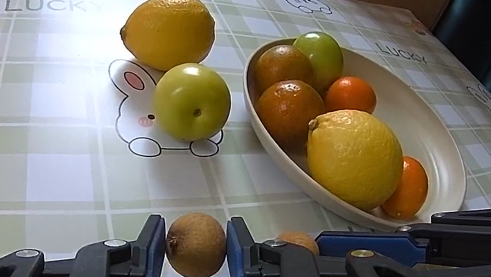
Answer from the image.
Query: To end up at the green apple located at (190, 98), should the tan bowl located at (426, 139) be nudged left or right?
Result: left
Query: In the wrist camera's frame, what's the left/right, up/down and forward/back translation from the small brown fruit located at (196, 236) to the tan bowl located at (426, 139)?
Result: right: 7.8 inches, up: 1.1 inches, forward: 6.6 inches
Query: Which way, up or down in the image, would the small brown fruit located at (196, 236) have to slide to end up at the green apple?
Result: up
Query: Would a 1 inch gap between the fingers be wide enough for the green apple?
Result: no
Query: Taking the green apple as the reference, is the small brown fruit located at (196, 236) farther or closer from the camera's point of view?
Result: closer
